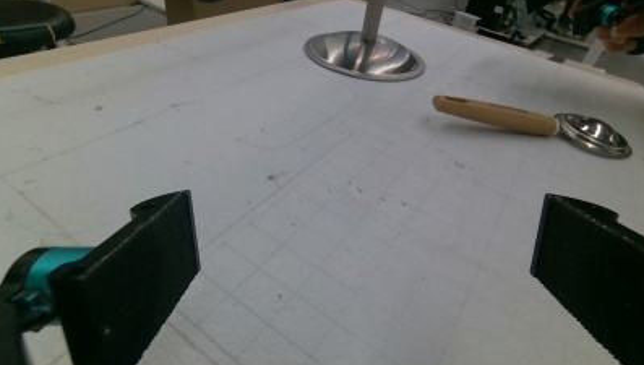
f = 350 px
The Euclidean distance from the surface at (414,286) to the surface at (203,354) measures 10.6 cm.
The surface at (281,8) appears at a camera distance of 58.1 cm.
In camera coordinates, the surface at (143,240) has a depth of 6.9 cm.
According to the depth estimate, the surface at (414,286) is 18.3 cm from the camera.
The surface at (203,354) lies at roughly 14.6 cm from the camera.
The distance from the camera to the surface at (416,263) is 19.5 cm.
